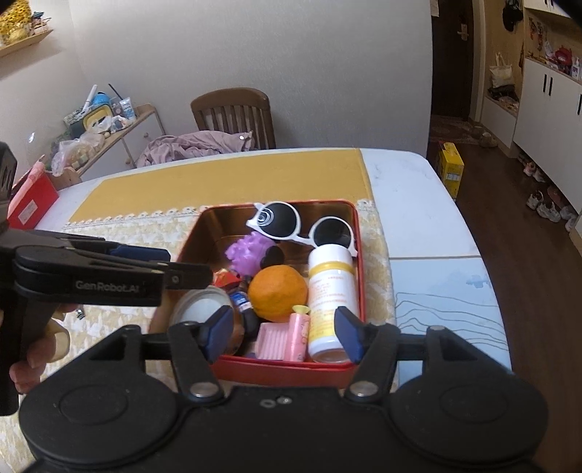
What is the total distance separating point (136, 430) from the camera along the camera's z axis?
0.038 m

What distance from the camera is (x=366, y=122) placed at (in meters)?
1.090

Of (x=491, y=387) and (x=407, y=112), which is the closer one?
(x=491, y=387)

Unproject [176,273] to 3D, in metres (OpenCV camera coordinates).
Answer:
(-0.070, 0.016, 0.164)

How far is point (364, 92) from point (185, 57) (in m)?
0.806

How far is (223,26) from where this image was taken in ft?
2.689

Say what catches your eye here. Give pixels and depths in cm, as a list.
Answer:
- red tin [287,369]: 18.2 cm
- tabletop [418,204]: 36.5 cm

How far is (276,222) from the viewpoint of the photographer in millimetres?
295

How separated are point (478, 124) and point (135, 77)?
2.984 m

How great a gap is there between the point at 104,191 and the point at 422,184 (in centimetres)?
71.7

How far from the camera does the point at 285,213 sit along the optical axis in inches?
11.66

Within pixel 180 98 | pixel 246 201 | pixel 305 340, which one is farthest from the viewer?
pixel 180 98

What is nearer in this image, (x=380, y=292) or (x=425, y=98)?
(x=380, y=292)

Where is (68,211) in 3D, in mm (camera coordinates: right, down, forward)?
(-602, -104, 570)

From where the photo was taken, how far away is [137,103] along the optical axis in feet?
3.551

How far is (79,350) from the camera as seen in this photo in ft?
0.890

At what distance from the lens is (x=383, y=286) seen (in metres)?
0.280

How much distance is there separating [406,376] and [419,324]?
58 millimetres
